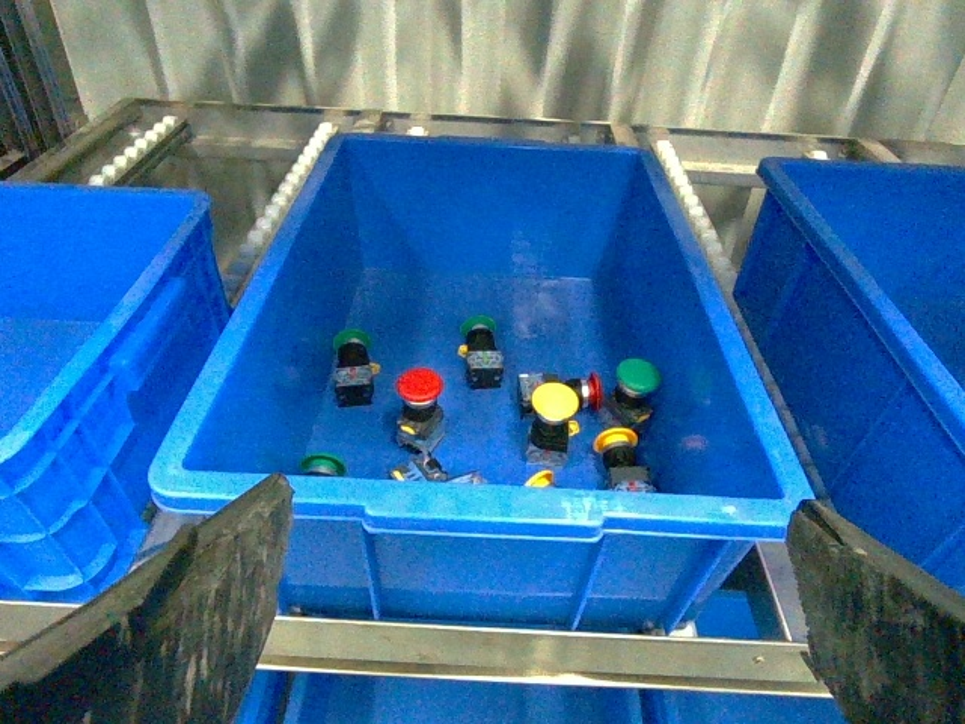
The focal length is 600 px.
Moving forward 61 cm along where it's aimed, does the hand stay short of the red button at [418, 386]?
no
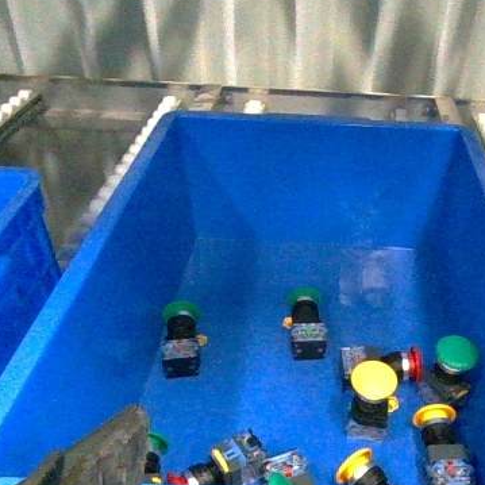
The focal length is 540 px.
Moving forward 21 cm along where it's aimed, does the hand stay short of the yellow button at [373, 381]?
yes
